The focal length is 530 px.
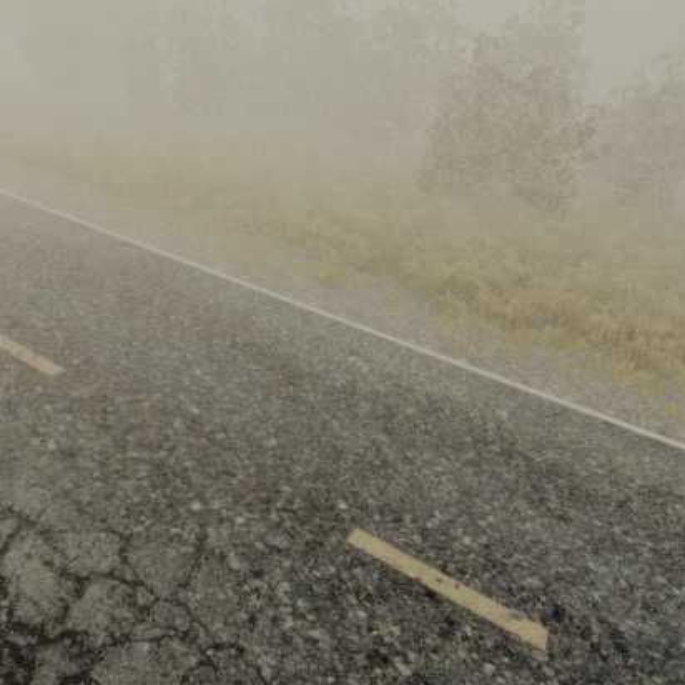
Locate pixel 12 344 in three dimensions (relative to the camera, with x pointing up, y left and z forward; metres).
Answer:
(-0.02, 3.69, 5.79)

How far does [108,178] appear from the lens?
12409 mm

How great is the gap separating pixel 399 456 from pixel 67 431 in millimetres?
3104

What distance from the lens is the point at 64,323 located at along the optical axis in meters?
6.38

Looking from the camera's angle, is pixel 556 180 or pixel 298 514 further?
pixel 556 180

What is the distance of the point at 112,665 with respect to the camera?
10.5 ft

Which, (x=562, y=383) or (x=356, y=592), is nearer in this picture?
(x=356, y=592)

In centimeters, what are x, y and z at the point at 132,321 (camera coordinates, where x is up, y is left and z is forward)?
(28, 270, 670)

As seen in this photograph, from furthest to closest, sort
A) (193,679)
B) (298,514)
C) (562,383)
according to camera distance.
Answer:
(562,383) → (298,514) → (193,679)

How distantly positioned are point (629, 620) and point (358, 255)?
7.67 m

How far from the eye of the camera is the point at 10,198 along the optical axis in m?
10.5

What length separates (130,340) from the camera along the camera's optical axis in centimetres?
630

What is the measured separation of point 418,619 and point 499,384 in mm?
3811

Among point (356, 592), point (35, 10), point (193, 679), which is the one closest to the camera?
point (193, 679)

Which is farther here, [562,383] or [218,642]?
[562,383]

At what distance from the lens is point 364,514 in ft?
14.8

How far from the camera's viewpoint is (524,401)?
6717mm

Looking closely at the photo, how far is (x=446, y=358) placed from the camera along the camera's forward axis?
24.4 ft

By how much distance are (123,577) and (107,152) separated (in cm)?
1475

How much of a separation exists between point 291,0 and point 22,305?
872 inches

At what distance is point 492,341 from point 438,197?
833 cm

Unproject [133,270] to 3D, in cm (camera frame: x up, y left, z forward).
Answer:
(116, 331, 822)

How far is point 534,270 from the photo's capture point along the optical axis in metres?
11.6
